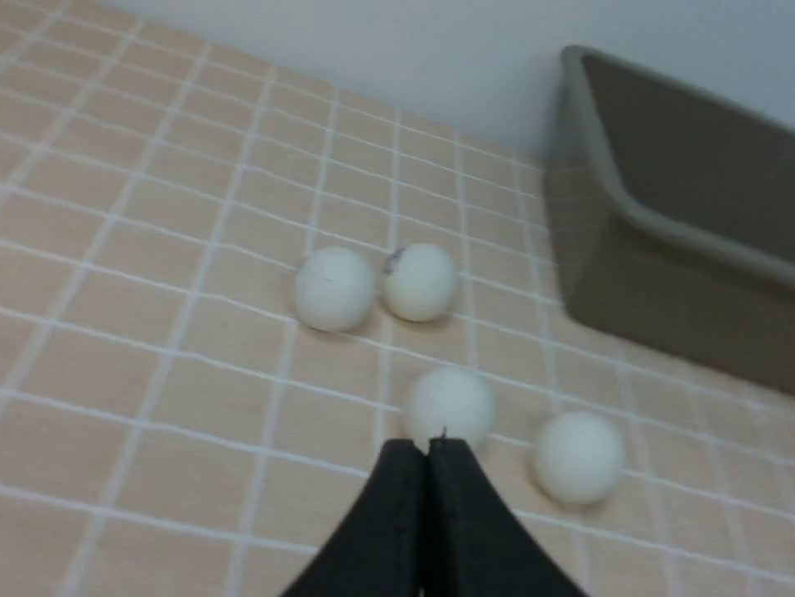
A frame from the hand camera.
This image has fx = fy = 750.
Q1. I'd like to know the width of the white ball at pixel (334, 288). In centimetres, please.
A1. 3.7 cm

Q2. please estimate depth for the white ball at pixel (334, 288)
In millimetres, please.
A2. 330 mm

